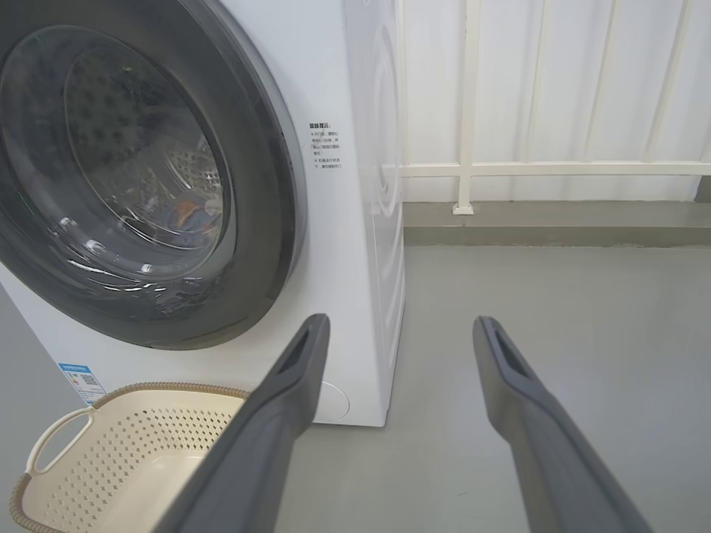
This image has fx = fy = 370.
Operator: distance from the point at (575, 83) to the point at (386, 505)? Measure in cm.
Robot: about 116 centimeters
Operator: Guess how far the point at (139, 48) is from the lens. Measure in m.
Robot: about 0.36 meters
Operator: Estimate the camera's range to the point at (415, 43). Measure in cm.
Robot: about 100 centimeters
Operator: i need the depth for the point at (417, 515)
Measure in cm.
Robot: about 47 centimeters
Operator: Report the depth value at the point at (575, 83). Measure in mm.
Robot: about 985 millimeters
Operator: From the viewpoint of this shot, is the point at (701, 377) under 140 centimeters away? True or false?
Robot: true
